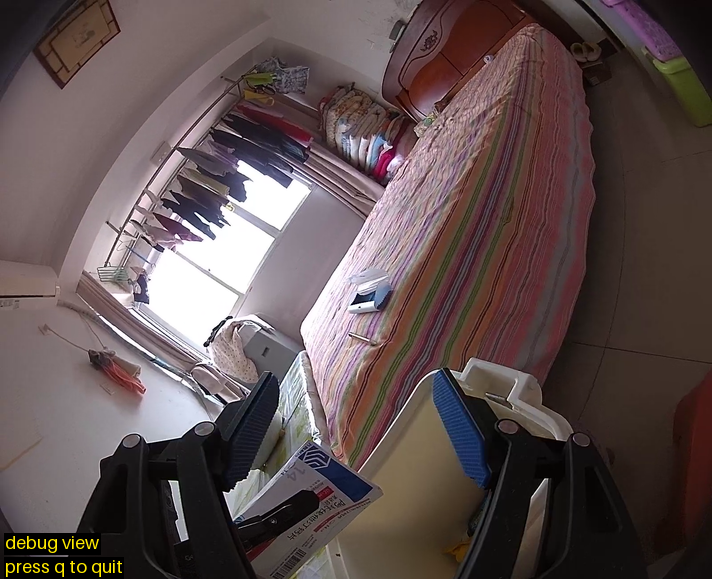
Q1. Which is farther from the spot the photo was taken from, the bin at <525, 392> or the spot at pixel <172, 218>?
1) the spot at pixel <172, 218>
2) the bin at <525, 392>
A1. 1) the spot at pixel <172, 218>

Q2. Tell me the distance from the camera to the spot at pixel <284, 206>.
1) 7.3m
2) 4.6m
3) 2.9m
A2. 3) 2.9m

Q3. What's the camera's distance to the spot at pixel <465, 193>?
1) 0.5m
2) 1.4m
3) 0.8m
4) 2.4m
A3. 1) 0.5m

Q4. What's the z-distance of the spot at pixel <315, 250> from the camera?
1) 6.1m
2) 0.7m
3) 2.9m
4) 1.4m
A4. 3) 2.9m

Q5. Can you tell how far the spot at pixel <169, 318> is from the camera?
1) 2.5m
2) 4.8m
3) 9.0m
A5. 1) 2.5m

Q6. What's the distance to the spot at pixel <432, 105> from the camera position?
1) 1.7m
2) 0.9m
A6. 1) 1.7m

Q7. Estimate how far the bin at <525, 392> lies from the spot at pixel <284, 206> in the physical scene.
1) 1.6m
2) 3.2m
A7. 2) 3.2m

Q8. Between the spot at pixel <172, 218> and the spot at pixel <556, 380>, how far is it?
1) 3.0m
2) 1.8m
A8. 1) 3.0m

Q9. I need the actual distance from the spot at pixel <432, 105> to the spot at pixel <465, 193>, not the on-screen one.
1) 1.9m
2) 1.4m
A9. 1) 1.9m

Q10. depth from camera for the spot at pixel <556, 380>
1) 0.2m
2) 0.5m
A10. 2) 0.5m

